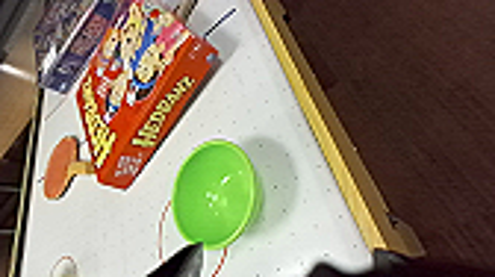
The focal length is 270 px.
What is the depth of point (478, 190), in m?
0.779
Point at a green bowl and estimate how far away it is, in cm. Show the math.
Location: (216, 198)
Edges: (177, 176), (251, 213)
Size in the image = √((251 - 177)² + (213 - 176)²) = 83 px
Real size ≈ 9.5 cm
Distance = focal length × real size / size in the image = 270 × 9.5 / 83 = 30.9 cm
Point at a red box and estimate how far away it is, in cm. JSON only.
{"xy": [154, 60], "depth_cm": 38.2}
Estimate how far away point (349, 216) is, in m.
0.235
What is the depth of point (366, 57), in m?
1.112
